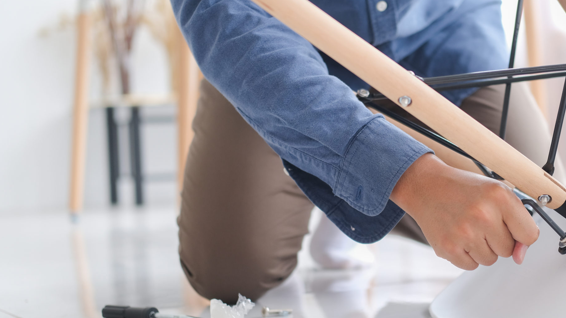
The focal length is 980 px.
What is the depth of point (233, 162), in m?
1.33
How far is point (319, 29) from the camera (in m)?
0.80
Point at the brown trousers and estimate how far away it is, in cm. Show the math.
Pixel: (270, 205)
Edge pixels: (181, 227), (540, 112)
Span in the image = sqrt((540 - 181)^2 + (227 - 112)^2) = 377 px
True span: about 51.4 cm
Depth = focal length * true span / span in the image = 980 * 51.4 / 377 = 133.6 cm
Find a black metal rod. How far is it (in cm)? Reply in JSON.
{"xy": [541, 69], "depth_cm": 94.0}
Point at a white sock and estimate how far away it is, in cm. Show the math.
Pixel: (337, 248)
Edge pixels: (312, 234), (369, 266)
Span in the image = sqrt((369 - 312)^2 + (266 - 234)^2) = 65 px
True span: about 10.4 cm
Depth = focal length * true span / span in the image = 980 * 10.4 / 65 = 156.8 cm
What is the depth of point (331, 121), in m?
0.95
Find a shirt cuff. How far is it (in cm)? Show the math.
Pixel: (376, 165)
Edge pixels: (350, 205), (398, 129)
Span in the image = sqrt((398 - 350)^2 + (205 - 129)^2) = 90 px
True span: about 8.5 cm
Depth = focal length * true span / span in the image = 980 * 8.5 / 90 = 92.6 cm
